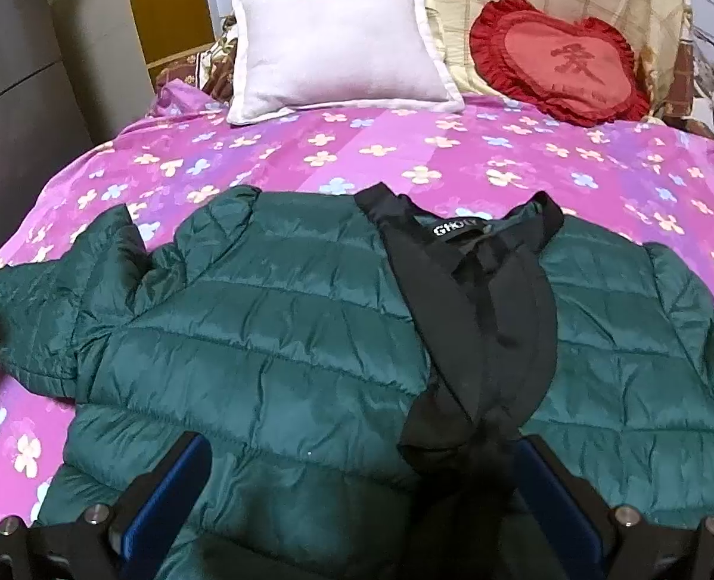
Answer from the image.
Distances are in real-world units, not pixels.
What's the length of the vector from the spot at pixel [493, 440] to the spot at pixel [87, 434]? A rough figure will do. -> roughly 225mm
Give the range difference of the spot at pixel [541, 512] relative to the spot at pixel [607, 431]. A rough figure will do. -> roughly -75mm
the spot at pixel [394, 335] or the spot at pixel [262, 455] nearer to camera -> the spot at pixel [262, 455]
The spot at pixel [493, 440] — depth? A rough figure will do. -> roughly 149mm
